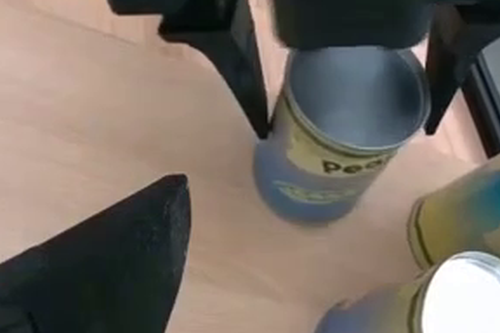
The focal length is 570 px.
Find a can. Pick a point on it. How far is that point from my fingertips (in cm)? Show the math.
Where the fingertips would meet: at (378, 195), depth ≈ 10.9 cm
Can: at (337, 137), depth ≈ 24.1 cm
Forward = object depth - fingertip depth = 24.1 - 10.9 = 13.2 cm
Right of the fingertips ≈ -0.5 cm
Down from the fingertips ≈ -0.2 cm
Total distance = sqrt(forward^2 + right^2 + down^2) = sqrt(13.2^2 + (-0.5)^2 + (-0.2)^2) = 13.2 cm
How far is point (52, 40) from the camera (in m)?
0.309
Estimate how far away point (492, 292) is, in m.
0.241
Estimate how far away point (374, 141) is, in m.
0.247
